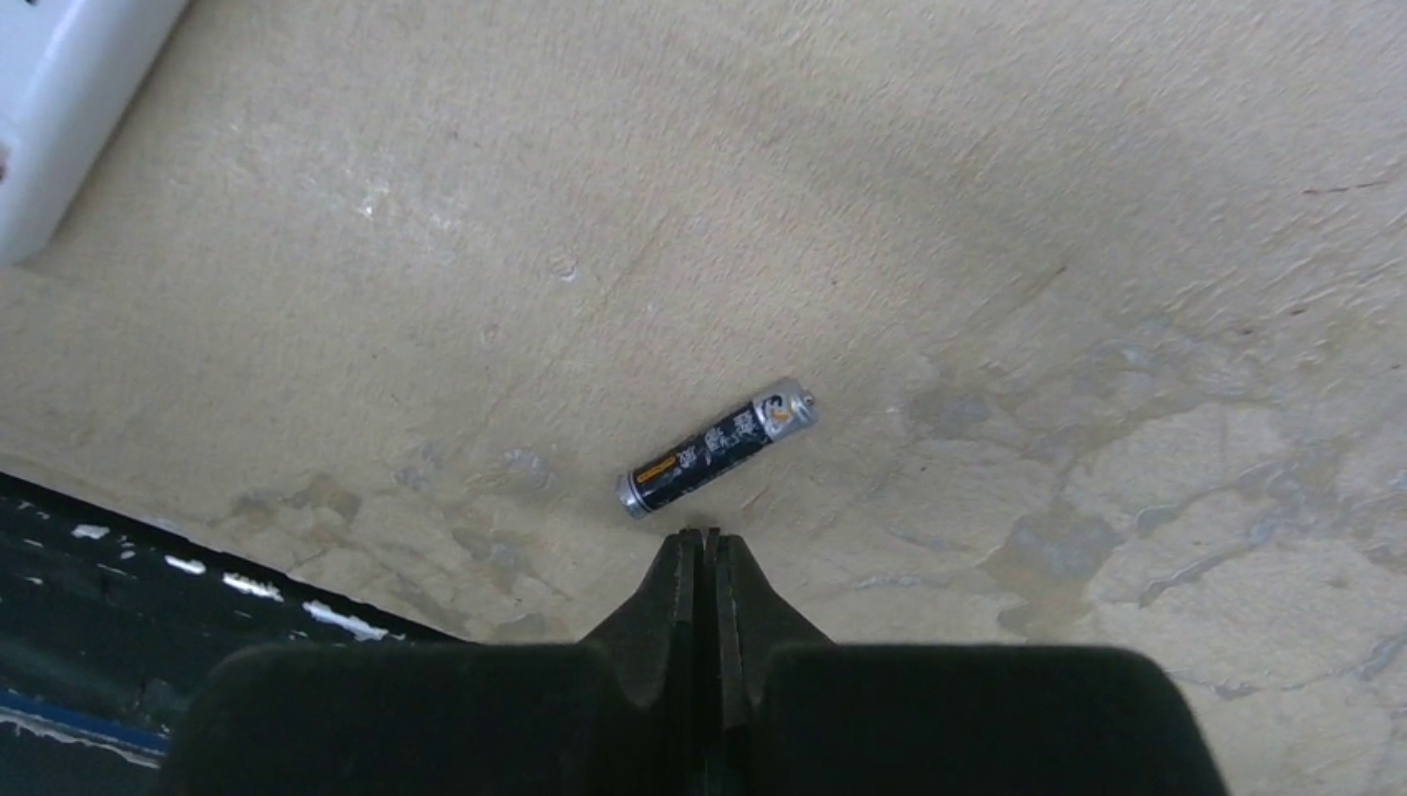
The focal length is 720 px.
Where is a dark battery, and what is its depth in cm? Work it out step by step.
Location: (774, 415)
Edges: (621, 500), (810, 395)
Apparent span = √((810 − 621)² + (500 − 395)²) = 216 px
True span ≈ 4.4 cm
Distance from the camera = focal length × true span / apparent span = 720 × 4.4 / 216 = 14.7 cm
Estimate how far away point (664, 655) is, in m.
0.079
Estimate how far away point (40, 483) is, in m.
0.155
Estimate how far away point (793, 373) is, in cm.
14.2
